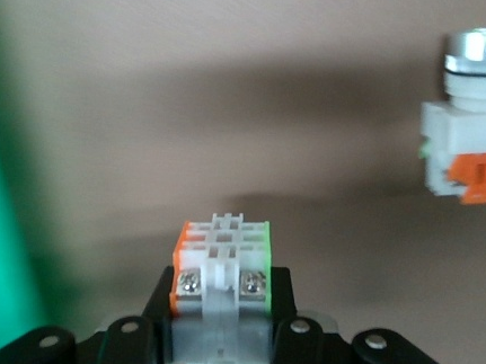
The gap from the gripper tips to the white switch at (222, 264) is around 1.9 inches.
